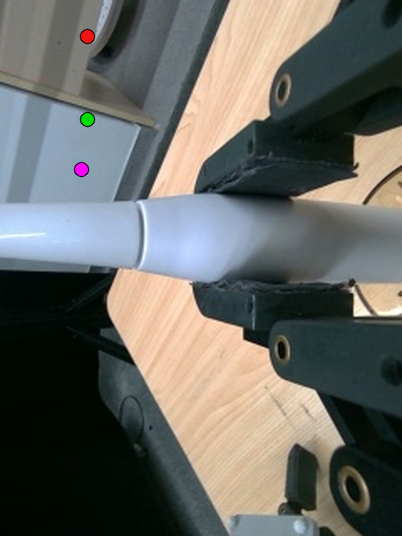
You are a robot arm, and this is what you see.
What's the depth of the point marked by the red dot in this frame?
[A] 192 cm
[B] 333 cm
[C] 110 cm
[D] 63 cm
[C] 110 cm
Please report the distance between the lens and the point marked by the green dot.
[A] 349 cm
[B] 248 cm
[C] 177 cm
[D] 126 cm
[D] 126 cm
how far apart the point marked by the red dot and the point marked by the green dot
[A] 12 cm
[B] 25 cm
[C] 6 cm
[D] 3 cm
[B] 25 cm
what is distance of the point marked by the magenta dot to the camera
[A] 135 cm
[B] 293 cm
[A] 135 cm
